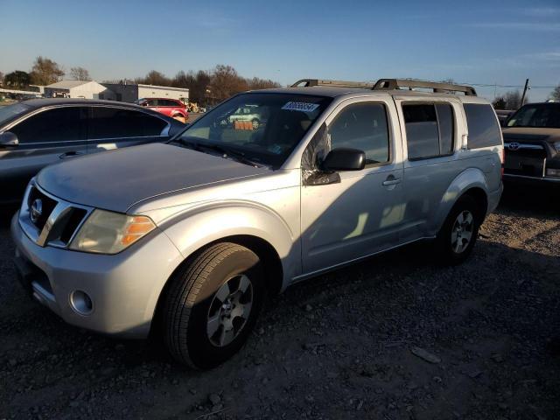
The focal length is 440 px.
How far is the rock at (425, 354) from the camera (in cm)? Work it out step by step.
Edge pixels: (411, 348), (439, 362)
Real size ≈ 22.2 cm
Apparent size = sqrt((439 - 411)^2 + (362 - 348)^2) = 31 px
Distance from the camera = focal length * real size / apparent size = 440 * 22.2 / 31 = 315.1 cm
